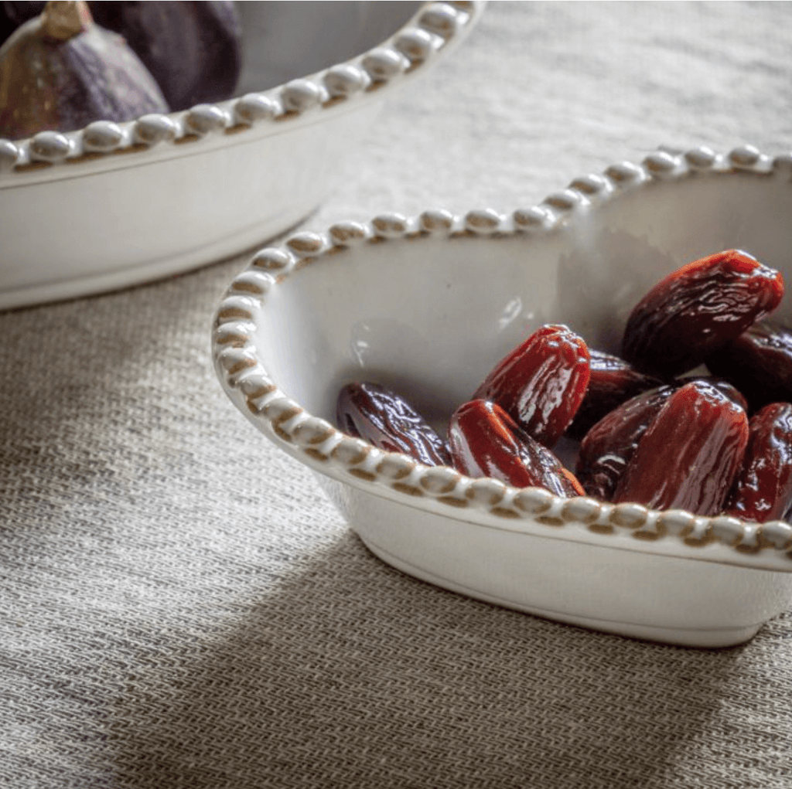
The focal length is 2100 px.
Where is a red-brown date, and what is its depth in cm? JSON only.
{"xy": [699, 311], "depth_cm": 49.4}
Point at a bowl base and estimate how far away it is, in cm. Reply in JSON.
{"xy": [583, 623], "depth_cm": 46.2}
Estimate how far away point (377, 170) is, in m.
0.658
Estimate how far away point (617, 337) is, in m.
0.527
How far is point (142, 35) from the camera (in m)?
0.606
